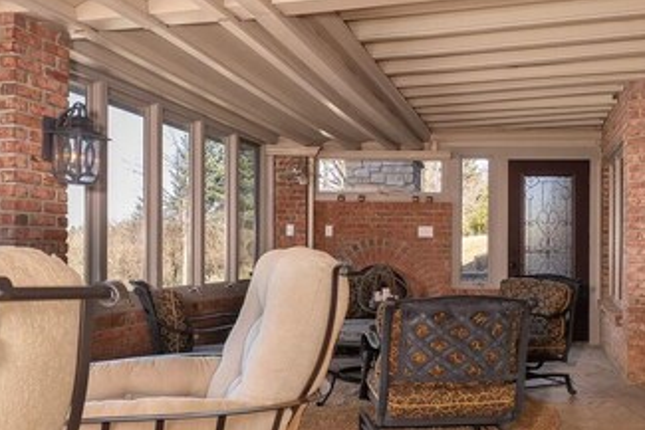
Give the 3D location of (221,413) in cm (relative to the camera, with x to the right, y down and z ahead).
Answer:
(-27, 54, 175)

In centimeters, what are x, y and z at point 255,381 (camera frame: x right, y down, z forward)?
(-19, 48, 186)

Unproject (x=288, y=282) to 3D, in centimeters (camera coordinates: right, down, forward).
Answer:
(-10, 21, 196)

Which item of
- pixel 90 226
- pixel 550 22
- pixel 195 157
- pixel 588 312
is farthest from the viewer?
pixel 588 312

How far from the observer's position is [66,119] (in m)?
3.79

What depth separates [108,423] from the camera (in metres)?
1.70

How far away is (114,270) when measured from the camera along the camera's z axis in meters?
4.93

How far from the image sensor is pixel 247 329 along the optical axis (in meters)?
2.27

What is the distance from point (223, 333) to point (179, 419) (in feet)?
12.7

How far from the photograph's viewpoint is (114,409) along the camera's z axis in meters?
1.74

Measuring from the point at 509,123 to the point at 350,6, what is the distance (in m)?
4.32

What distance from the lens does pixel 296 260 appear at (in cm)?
202

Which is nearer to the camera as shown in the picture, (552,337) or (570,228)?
(552,337)

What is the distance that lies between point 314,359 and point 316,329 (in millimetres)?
90

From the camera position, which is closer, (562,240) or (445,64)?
(445,64)

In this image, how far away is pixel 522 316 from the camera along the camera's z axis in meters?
3.21

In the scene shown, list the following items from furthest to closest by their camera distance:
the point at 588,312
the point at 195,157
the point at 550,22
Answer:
1. the point at 588,312
2. the point at 195,157
3. the point at 550,22

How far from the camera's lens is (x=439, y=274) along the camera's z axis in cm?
781

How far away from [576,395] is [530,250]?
10.1 feet

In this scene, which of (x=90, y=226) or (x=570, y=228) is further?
(x=570, y=228)

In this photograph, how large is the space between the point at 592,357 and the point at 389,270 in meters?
2.39

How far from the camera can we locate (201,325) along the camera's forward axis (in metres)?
5.36

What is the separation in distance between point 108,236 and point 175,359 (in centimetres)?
258
